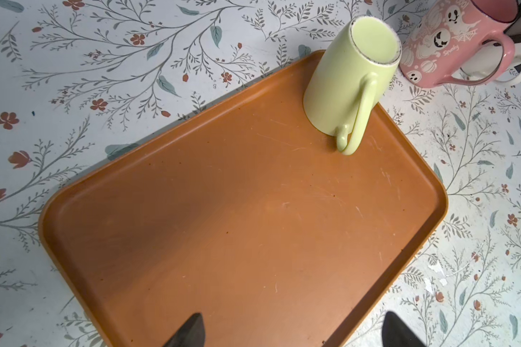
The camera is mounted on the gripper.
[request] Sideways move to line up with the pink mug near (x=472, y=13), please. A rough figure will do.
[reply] right by 20 cm
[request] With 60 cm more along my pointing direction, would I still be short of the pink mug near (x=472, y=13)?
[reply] no
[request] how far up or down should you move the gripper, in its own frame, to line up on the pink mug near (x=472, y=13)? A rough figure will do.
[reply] up by 13 cm
